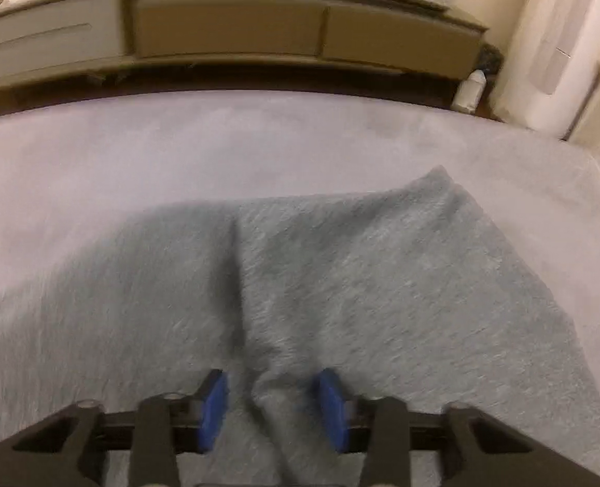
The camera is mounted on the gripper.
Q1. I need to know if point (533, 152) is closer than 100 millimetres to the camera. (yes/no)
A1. no

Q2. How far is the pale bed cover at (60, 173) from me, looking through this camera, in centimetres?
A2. 23.6 centimetres

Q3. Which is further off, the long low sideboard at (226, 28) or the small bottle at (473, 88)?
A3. the small bottle

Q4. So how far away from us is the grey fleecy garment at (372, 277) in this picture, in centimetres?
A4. 17.6 centimetres

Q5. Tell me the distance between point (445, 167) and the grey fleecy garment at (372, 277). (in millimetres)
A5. 165 millimetres

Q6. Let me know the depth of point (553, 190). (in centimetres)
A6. 31.2 centimetres

